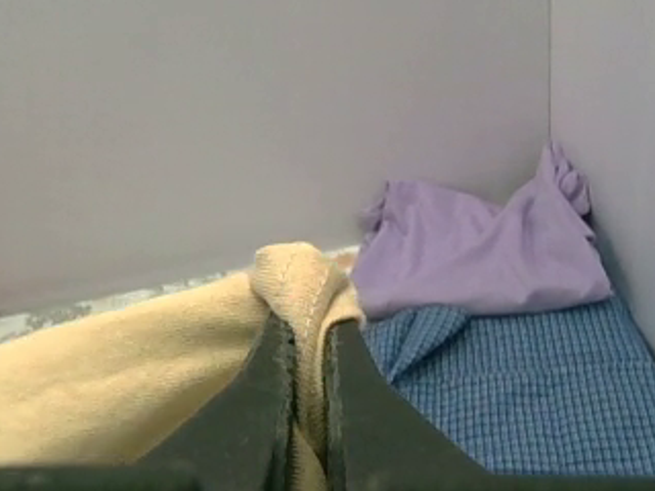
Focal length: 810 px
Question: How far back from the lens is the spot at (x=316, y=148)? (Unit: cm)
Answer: Approximately 90.9 cm.

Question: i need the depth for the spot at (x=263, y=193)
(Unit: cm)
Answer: Approximately 93.5 cm.

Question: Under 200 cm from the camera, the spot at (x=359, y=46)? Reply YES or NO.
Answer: YES.

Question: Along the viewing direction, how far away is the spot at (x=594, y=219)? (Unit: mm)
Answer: Approximately 829 mm.

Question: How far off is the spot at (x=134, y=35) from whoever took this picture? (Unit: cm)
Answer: Approximately 80.9 cm.

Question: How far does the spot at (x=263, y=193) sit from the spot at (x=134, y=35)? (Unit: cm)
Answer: Approximately 23.2 cm.

